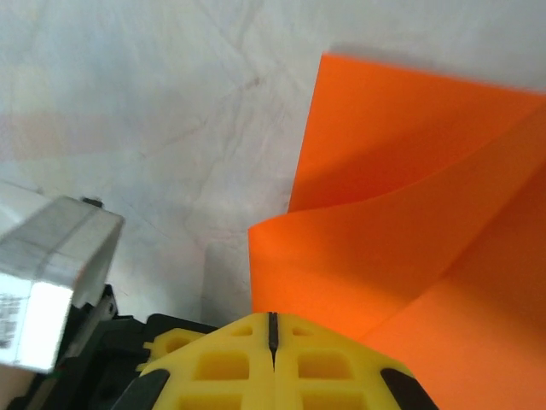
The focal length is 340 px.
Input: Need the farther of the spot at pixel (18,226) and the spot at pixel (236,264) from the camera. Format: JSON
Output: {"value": "spot at pixel (236,264)"}
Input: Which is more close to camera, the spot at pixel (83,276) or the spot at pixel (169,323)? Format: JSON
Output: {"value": "spot at pixel (83,276)"}
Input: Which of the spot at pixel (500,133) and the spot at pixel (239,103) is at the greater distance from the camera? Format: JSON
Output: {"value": "spot at pixel (239,103)"}
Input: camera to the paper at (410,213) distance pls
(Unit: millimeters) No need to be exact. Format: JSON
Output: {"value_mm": 101}
